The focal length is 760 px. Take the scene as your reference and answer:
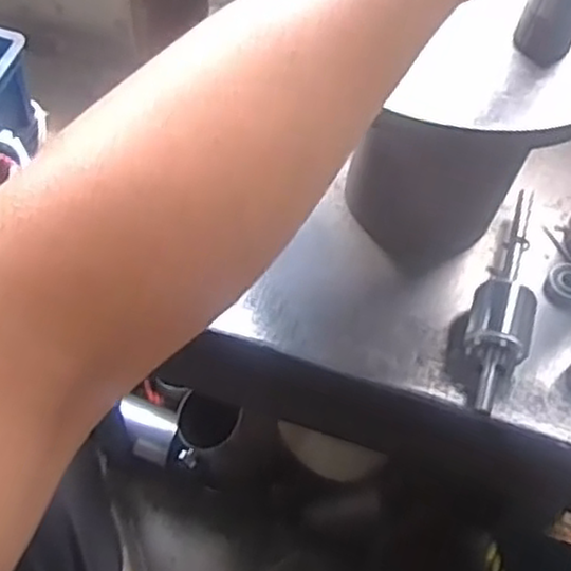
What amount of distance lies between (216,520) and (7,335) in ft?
2.60

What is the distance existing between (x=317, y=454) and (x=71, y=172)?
71.2 centimetres

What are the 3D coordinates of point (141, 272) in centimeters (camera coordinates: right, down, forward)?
(-4.6, -0.4, 23.7)

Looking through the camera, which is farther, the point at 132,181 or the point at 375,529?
the point at 375,529

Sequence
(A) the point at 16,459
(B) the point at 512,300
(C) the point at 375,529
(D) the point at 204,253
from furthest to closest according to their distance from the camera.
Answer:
(C) the point at 375,529 > (B) the point at 512,300 > (D) the point at 204,253 > (A) the point at 16,459

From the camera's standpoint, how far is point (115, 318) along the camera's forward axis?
0.24 m

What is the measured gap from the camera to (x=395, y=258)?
2.219ft

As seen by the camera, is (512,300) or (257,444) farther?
(257,444)

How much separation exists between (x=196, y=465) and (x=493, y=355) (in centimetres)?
46.4

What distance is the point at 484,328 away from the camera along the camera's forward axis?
0.60 m

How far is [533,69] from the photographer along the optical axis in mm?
510

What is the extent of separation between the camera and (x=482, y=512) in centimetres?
76.6

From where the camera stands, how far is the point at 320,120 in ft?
0.95

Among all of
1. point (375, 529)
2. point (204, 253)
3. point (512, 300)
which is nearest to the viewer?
point (204, 253)

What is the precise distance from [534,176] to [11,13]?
1049mm

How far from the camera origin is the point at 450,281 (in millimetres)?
669

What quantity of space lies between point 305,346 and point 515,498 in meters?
0.27

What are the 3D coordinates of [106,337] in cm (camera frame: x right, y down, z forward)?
(-5.7, 1.7, 23.7)

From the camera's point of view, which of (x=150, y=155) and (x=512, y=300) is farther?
(x=512, y=300)

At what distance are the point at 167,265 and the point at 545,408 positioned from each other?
446 mm

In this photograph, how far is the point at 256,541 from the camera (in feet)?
3.10

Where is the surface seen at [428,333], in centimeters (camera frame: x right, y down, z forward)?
(11.4, 3.8, 63.4)

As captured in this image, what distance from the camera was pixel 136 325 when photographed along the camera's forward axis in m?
0.25
